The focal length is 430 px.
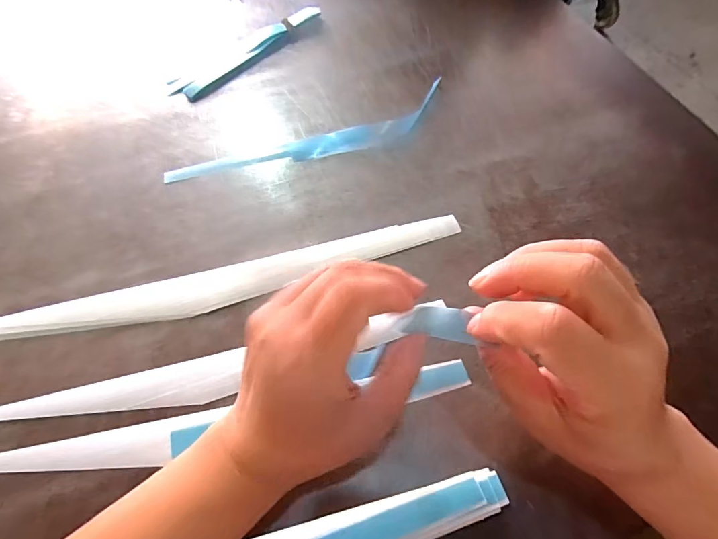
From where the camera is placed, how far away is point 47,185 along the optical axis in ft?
1.36

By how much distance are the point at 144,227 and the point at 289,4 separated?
1.298ft

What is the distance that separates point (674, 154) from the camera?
43.0cm

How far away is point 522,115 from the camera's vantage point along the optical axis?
0.45 meters

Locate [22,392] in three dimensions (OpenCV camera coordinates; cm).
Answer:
(-24.9, 9.1, 31.8)

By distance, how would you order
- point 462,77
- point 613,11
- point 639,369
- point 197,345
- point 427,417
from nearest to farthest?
point 639,369, point 427,417, point 197,345, point 462,77, point 613,11

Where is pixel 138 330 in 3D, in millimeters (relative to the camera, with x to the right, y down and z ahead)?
(-174, 48, 338)

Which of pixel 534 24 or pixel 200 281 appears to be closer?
pixel 200 281

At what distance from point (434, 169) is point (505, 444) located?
0.834 ft

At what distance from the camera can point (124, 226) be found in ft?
1.27

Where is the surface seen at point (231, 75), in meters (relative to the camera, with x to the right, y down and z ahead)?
(-0.151, -0.229, 0.509)

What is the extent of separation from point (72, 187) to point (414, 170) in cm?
33.1

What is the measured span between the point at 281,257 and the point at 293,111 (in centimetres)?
19.3

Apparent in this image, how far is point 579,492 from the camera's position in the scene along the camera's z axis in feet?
0.91

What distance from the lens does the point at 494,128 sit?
17.58 inches

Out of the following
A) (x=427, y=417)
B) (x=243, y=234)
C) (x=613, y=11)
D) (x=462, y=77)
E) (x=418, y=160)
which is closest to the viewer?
(x=427, y=417)

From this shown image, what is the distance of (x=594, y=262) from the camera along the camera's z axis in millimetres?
169

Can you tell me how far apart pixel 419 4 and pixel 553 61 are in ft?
0.64

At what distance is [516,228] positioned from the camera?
38.5 centimetres

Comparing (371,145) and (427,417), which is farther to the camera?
(371,145)

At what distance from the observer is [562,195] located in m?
0.40

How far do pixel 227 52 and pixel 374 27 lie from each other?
188 mm
